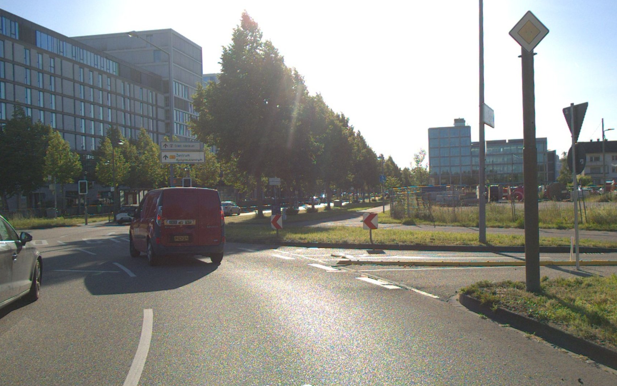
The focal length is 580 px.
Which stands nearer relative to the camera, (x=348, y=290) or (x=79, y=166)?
(x=348, y=290)

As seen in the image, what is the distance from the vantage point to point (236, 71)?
4430 cm

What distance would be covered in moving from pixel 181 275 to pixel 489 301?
669 cm

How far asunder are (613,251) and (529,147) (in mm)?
9458

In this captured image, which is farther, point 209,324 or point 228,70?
point 228,70

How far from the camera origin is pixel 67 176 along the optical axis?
59230 millimetres

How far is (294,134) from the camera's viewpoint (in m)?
41.2

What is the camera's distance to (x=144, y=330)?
692cm

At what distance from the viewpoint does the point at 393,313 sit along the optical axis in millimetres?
7750

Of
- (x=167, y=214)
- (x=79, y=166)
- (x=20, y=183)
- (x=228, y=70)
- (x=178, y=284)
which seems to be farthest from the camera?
(x=20, y=183)

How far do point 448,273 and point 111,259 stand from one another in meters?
9.18

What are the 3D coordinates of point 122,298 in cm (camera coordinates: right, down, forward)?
(-289, 156, 918)

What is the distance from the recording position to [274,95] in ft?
135

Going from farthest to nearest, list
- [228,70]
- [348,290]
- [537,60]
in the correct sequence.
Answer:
[228,70], [348,290], [537,60]

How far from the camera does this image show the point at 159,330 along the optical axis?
6.92 meters

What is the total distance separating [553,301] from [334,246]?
12022 mm

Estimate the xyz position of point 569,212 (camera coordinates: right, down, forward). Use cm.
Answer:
(1227, 85, 2709)

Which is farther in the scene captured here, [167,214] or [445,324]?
[167,214]

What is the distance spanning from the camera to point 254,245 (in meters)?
20.4

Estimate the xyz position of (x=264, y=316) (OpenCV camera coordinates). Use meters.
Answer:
(-0.57, 1.54, 7.65)

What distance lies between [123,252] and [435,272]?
10.7m

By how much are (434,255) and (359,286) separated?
20.1ft

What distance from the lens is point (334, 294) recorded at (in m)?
9.31
